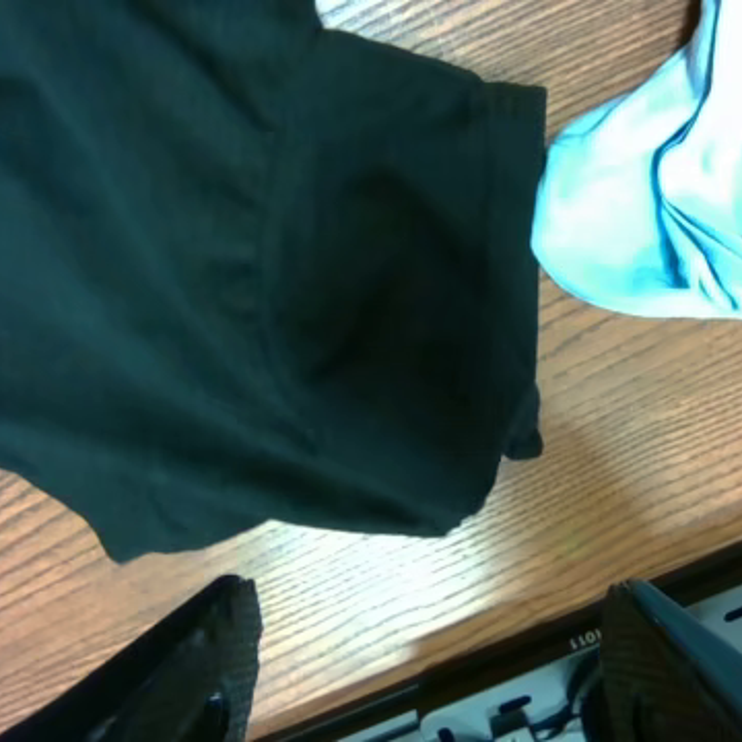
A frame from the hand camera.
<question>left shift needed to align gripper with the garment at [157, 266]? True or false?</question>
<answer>True.</answer>
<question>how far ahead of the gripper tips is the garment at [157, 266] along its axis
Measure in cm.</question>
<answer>About 15.6 cm, forward only.</answer>
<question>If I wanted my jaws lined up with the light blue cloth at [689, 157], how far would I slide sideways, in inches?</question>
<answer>It's 3.6 in right.</answer>
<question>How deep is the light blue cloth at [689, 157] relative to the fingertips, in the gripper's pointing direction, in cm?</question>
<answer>Still 17.3 cm.</answer>
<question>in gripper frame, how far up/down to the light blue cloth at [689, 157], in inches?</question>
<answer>Shift 1.6 in up.</answer>
